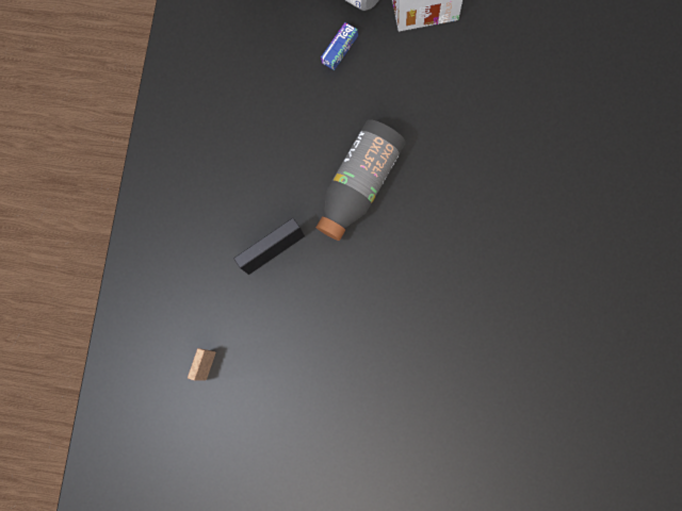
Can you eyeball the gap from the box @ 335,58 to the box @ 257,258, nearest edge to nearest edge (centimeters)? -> 19.1 cm
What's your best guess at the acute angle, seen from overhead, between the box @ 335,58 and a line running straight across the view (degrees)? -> 56°
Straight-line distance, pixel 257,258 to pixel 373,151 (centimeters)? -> 17.0 cm
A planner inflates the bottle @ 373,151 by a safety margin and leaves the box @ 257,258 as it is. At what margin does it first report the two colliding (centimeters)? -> 1.6 cm
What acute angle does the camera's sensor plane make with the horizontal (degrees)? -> 9°
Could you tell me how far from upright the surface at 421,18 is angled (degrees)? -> 0°
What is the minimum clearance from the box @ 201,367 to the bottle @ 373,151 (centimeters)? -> 17.7 cm
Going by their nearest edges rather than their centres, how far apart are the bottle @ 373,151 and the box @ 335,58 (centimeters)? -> 8.1 cm
